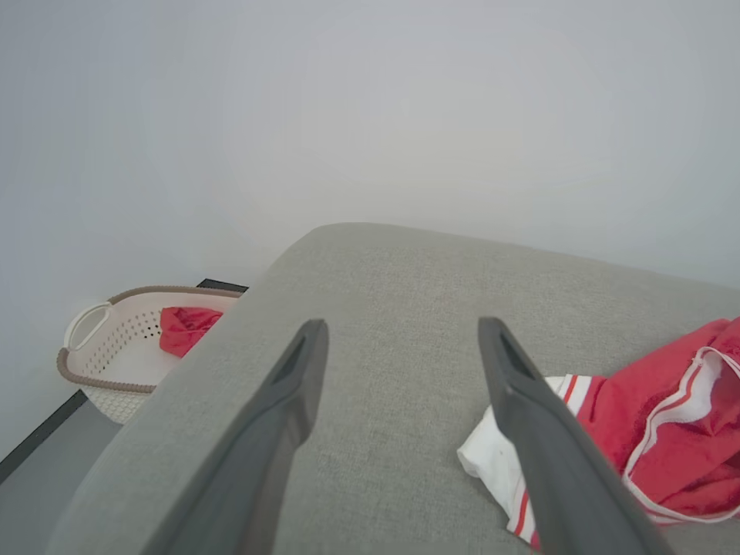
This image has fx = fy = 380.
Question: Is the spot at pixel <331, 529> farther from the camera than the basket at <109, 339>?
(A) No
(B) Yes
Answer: A

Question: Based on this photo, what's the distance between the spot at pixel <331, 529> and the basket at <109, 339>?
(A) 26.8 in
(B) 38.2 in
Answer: A

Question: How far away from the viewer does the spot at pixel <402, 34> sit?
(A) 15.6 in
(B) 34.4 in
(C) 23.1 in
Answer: C

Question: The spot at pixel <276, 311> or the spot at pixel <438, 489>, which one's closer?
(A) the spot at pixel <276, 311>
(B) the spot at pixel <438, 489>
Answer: B

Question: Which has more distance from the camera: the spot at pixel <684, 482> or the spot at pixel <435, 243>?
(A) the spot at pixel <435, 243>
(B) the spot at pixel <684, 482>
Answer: A

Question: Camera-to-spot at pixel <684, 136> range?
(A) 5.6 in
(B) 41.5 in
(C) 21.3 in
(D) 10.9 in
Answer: C

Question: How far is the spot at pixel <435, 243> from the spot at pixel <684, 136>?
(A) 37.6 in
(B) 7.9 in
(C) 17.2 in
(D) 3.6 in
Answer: C

